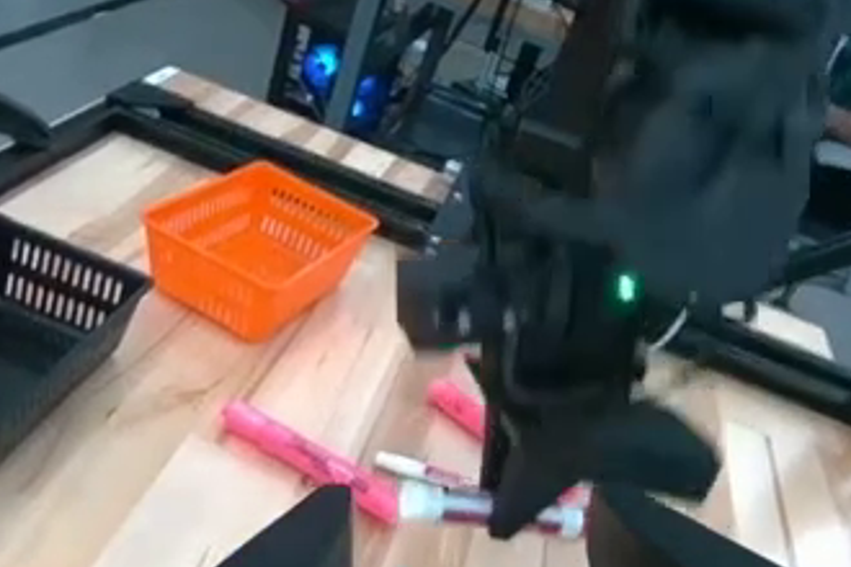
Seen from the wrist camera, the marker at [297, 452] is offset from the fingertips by 7 centimetres to the left.
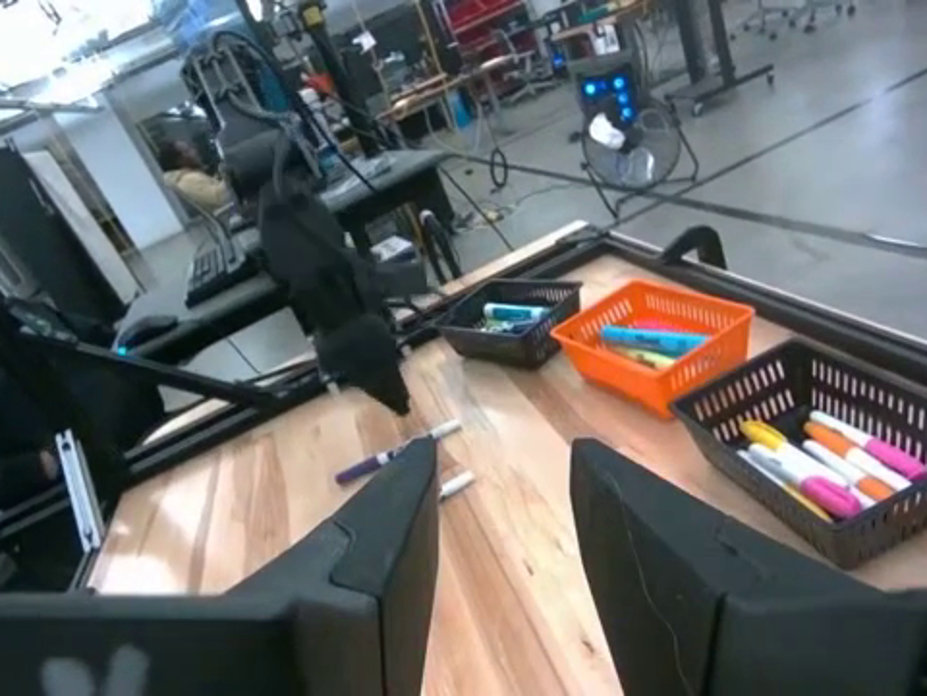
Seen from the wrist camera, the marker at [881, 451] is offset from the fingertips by 26 centimetres to the right.
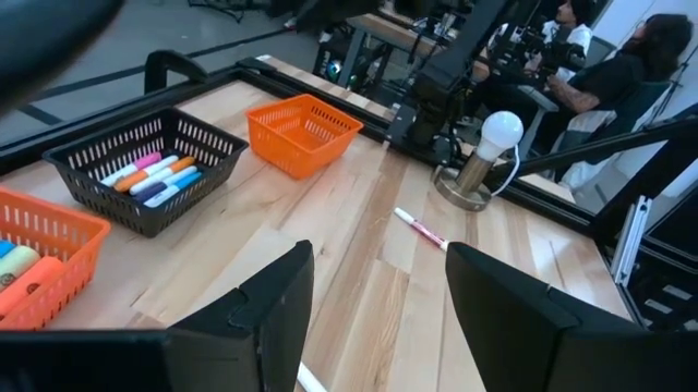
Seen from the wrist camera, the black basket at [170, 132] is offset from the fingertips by 23 centimetres to the left.
